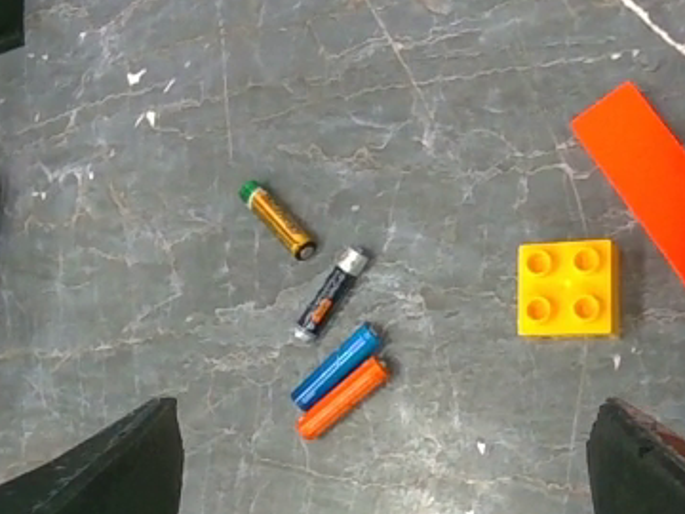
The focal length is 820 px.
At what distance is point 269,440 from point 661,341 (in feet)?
0.520

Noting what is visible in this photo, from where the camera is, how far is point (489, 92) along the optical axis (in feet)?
1.055

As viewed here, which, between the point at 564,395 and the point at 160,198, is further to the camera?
the point at 160,198

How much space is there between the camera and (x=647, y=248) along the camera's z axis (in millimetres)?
281

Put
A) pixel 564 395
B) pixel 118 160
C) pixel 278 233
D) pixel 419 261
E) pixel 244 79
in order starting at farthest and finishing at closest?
pixel 118 160 > pixel 244 79 > pixel 278 233 > pixel 419 261 > pixel 564 395

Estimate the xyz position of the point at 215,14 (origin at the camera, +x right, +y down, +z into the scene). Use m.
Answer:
(-0.058, -0.112, 0.395)

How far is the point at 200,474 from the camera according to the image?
34.7 centimetres

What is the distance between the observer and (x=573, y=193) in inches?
11.72

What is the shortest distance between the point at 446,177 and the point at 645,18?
0.304 ft

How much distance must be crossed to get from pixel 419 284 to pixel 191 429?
0.119m

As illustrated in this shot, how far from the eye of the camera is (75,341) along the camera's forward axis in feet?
1.292

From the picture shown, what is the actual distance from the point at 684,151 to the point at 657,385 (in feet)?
0.258

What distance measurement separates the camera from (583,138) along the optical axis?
0.288 m

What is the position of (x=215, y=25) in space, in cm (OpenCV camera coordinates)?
(-5.8, -10.6, 39.4)

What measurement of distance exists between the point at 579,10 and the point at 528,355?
0.431ft

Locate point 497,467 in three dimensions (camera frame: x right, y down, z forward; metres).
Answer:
(0.056, 0.076, 0.289)

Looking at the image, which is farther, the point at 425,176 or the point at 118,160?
the point at 118,160

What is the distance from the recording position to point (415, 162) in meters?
0.330

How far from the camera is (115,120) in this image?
0.410 m

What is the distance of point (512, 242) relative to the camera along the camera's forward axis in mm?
304

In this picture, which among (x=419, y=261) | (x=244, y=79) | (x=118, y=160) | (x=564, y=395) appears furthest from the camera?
(x=118, y=160)
